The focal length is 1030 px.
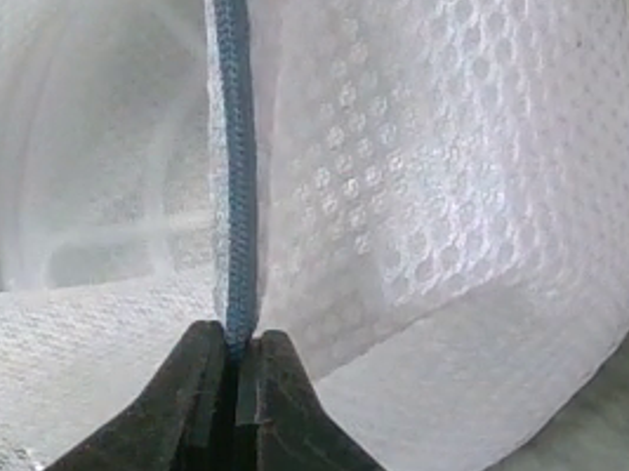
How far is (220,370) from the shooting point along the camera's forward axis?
122 millimetres

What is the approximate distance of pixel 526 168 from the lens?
14.2 cm

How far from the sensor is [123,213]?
234 millimetres

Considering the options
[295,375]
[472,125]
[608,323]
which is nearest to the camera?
[295,375]

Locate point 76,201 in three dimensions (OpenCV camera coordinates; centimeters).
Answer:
(-5.5, -0.8, 23.4)

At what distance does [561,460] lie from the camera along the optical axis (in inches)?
8.63

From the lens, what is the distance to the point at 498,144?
14.2cm

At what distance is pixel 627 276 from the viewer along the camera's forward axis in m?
0.16

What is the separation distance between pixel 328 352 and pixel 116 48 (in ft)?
0.37

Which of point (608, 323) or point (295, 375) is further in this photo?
point (608, 323)

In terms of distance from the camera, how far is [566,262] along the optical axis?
0.15 meters

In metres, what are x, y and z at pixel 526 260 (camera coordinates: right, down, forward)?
(0.030, 0.003, 0.145)

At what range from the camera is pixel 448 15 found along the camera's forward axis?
0.14 metres

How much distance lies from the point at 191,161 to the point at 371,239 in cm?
9.9

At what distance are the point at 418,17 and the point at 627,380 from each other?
0.11 meters

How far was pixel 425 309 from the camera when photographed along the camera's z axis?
0.15m

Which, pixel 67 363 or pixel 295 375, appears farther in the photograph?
pixel 67 363

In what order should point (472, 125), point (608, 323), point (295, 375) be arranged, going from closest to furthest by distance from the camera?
point (295, 375)
point (472, 125)
point (608, 323)

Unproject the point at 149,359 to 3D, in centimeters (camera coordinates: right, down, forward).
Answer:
(-2.7, 2.0, 16.4)

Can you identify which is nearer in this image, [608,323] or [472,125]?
[472,125]

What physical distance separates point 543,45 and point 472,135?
0.050 feet

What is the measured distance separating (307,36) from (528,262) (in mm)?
45
